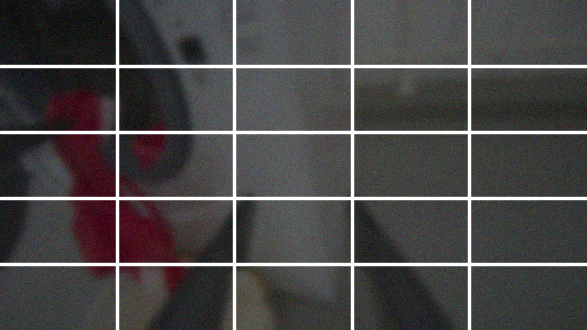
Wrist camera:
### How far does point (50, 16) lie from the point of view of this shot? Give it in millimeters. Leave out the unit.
339

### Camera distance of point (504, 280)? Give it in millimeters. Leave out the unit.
403

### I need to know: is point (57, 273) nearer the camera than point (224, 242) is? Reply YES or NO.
NO.

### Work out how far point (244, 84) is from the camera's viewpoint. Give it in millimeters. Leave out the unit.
182

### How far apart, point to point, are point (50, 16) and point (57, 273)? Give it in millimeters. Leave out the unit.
714

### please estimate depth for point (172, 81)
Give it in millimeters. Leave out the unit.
224

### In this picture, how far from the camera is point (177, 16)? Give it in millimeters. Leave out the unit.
179

